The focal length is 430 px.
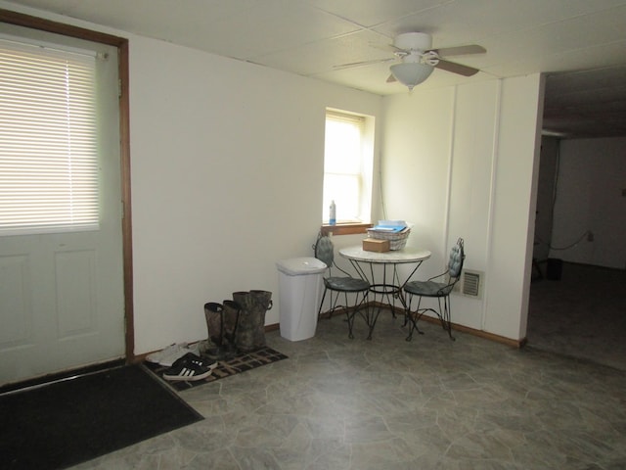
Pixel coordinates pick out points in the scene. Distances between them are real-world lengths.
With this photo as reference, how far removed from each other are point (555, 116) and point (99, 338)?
584cm

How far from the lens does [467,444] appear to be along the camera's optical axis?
7.59ft

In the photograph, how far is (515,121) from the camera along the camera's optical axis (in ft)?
12.2

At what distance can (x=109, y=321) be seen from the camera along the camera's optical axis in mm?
3096

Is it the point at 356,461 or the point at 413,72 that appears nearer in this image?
the point at 356,461

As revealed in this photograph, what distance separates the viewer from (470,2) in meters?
2.24

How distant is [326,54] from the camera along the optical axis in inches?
128

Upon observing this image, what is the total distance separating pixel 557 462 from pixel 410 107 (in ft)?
11.3

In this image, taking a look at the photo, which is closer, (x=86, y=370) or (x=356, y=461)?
(x=356, y=461)

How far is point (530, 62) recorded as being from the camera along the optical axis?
129 inches

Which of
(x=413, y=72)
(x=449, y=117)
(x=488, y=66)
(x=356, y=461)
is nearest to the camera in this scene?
(x=356, y=461)

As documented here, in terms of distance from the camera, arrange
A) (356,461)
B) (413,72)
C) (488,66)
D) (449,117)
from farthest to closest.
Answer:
(449,117) → (488,66) → (413,72) → (356,461)

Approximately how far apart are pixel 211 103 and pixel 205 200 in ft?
2.51

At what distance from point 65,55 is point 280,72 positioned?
1699 millimetres

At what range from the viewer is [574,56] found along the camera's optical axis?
122 inches

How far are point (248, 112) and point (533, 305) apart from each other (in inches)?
157

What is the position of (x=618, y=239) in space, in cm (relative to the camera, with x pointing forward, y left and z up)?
(740, -526, -8)

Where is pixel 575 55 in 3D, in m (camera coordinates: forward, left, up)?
(3.09, -1.89, 1.29)

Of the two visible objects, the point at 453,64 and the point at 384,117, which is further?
the point at 384,117

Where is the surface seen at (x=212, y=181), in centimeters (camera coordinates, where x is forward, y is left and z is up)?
(347, 81, 43)

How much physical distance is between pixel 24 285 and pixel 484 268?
3.65 m

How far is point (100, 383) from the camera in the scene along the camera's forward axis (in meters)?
2.87

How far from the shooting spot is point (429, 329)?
13.7 feet
